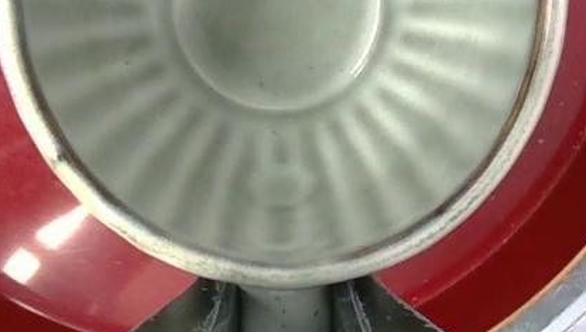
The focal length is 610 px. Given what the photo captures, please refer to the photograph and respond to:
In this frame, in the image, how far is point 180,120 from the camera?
0.129 metres

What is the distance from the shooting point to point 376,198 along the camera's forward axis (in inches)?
4.63

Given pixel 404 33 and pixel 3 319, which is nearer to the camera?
pixel 404 33

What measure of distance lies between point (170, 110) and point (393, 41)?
51mm

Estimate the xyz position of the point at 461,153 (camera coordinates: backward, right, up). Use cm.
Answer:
(-11.2, 3.1, 0.2)

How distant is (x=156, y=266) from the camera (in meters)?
0.223

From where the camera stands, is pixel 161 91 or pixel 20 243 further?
pixel 20 243

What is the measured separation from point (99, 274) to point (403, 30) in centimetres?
14.7

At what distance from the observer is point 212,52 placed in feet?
0.456

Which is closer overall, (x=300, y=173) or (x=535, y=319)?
(x=300, y=173)

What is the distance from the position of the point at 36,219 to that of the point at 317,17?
0.435ft

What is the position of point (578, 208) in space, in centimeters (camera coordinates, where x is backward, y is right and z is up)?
(-21.6, 10.1, -1.5)

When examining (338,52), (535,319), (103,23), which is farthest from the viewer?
(535,319)

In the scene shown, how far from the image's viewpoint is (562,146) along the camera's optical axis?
0.223 meters

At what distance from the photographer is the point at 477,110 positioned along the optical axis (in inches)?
4.47

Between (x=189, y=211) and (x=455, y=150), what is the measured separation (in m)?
0.051

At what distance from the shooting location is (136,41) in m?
0.125

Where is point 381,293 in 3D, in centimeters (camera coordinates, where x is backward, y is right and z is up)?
(-10.3, 1.5, -2.2)

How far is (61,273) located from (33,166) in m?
0.041

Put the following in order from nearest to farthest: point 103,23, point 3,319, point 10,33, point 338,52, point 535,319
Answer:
1. point 10,33
2. point 103,23
3. point 338,52
4. point 3,319
5. point 535,319

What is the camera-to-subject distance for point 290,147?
13.4 cm

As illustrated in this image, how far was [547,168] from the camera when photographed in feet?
0.738

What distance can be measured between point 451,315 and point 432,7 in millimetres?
135
